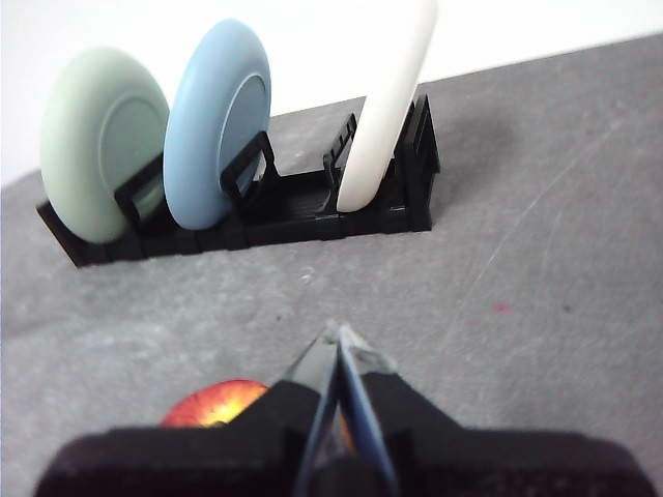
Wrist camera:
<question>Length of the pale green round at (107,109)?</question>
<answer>roughly 17.0 centimeters</answer>
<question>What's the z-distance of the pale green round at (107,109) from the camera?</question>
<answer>roughly 42.9 centimeters</answer>
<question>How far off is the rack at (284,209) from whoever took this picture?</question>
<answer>roughly 49.6 centimeters</answer>
